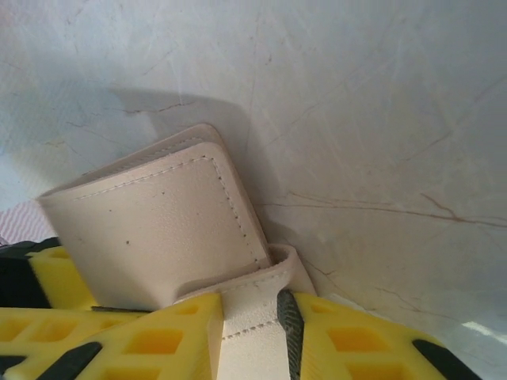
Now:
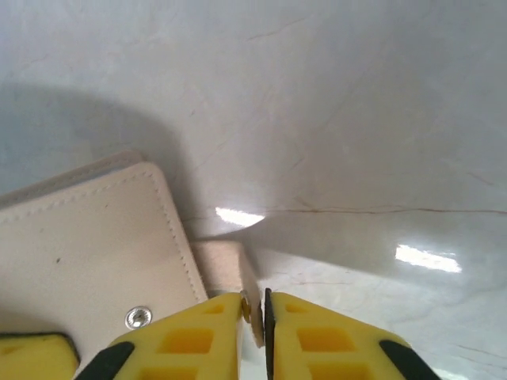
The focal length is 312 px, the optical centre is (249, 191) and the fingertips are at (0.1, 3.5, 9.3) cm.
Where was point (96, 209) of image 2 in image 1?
[152, 195]
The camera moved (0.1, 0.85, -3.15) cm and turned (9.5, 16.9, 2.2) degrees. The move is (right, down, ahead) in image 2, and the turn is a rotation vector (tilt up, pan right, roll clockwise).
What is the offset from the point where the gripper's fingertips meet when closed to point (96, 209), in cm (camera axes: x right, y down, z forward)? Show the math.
Match in image 1: (152, 195)
Lens distortion: small
Without the rotation = (152, 195) rotated by (-9.5, -16.9, -2.2) degrees = (35, 259)
Parallax in x = 35 - 96 = -61 px
Pixels from centre = 35 - 249 = -214 px
Depth = (focal length × move right - pixels from centre × move ahead) / parallax = (312 × 0.1 - (-214) × (-3.15)) / (-61) = (31.2 - 674.1) / (-61) = -642.9 / (-61) = 10.5 cm
Right of the camera = (x - centre x) × depth / focal length = (96 - 249) × 10.5 / 312 = -5.1 cm
Down from the camera = (y - centre y) × depth / focal length = (209 - 191) × 10.5 / 312 = 0.6 cm
Offset = (right, down, depth) - fingertips = (-5.1, 0.6, 10.5) - (0.1, 3.5, 9.3) = (-5.2, -2.9, 1.2) cm
Would the fingertips close on that exact spot? no
